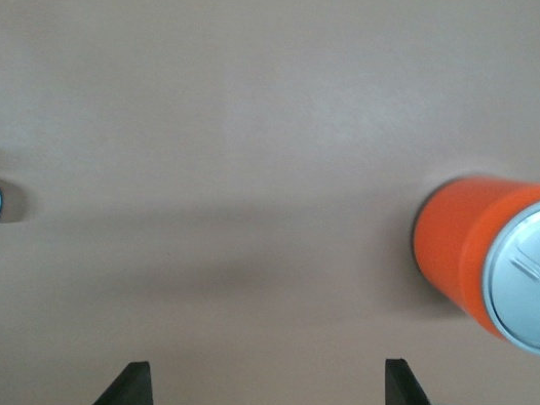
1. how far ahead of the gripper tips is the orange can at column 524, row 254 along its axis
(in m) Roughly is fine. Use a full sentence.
The forward distance from the fingertips along the gripper's axis to the orange can at column 524, row 254 is 0.22 m.
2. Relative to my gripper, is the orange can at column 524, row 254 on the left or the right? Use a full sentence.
With respect to the fingers, the orange can at column 524, row 254 is located on the right.
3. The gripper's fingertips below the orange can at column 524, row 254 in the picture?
Yes.
